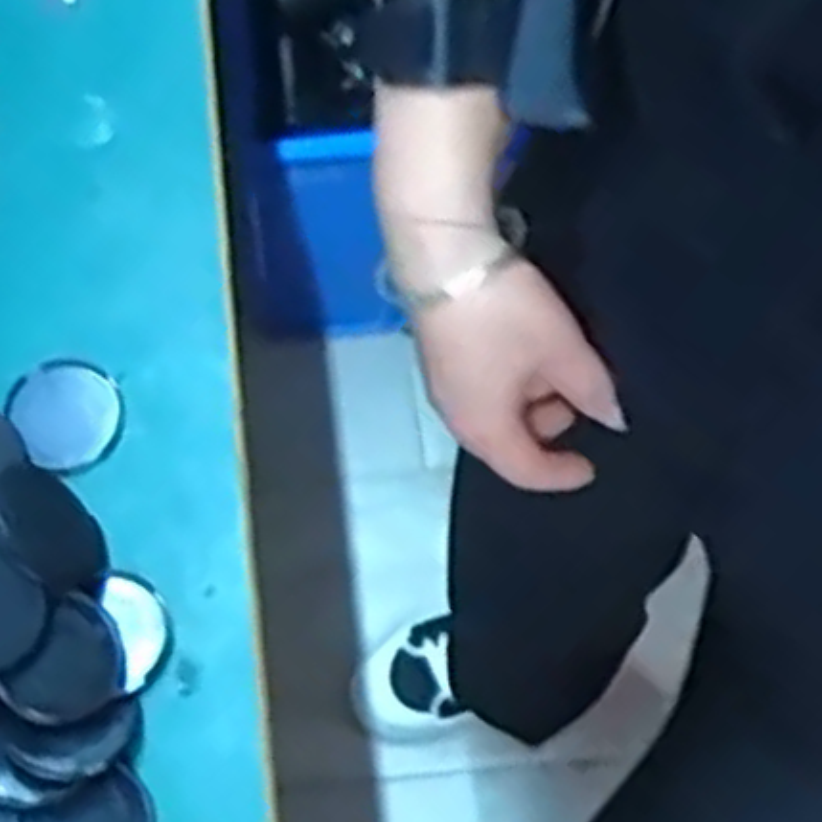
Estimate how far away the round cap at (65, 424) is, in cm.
52.2
